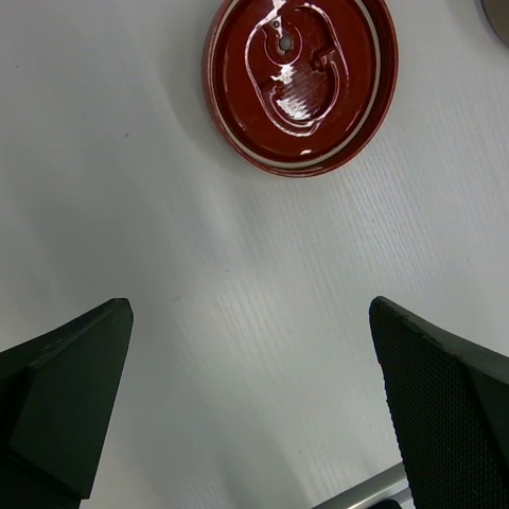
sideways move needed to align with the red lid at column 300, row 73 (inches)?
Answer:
right 1.2 inches
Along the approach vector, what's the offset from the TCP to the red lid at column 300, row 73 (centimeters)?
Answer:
around 15.6 centimeters
